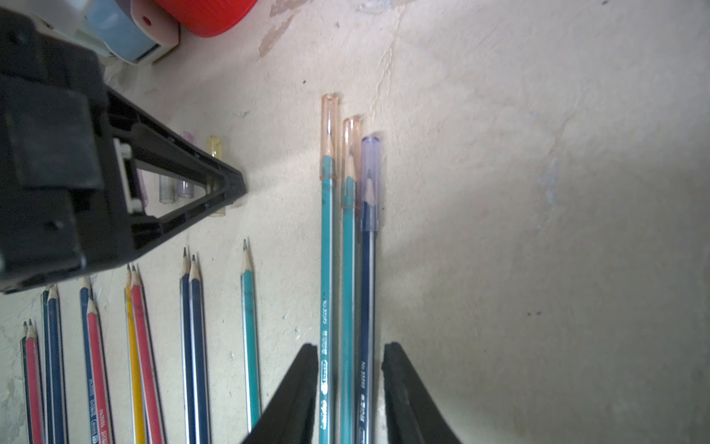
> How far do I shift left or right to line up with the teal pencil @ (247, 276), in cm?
left: 6.5 cm
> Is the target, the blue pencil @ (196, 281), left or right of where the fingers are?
left
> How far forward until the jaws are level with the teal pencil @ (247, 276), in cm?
6.2 cm
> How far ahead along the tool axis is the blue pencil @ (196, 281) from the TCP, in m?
0.072 m
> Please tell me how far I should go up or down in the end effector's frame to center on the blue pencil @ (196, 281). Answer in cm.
down: 2.3 cm
